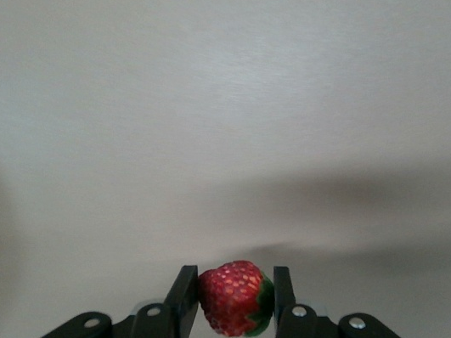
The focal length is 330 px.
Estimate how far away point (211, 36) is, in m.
0.202
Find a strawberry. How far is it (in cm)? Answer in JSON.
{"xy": [233, 300], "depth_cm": 13.5}
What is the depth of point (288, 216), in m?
0.206
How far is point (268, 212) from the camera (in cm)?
20.8
